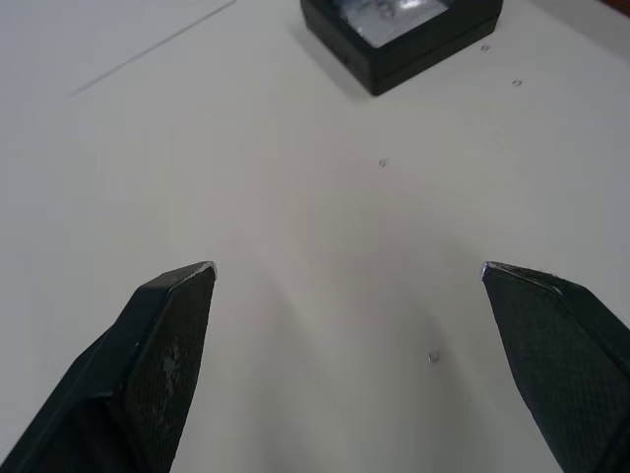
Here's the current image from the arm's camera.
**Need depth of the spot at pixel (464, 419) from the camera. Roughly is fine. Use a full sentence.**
Looking through the camera, the spot at pixel (464, 419) is about 10 centimetres away.

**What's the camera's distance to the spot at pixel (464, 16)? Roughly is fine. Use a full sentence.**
Judging by eye, the spot at pixel (464, 16) is 17 centimetres from the camera.

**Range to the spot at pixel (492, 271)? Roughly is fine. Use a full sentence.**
The range from the camera to the spot at pixel (492, 271) is 9 centimetres.

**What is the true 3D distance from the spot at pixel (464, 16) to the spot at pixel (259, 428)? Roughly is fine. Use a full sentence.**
The distance separating the spot at pixel (464, 16) and the spot at pixel (259, 428) is roughly 18 centimetres.

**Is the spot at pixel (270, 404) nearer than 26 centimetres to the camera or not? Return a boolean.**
true

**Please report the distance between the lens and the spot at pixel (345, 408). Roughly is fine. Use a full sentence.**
The spot at pixel (345, 408) sits 12 centimetres from the camera.

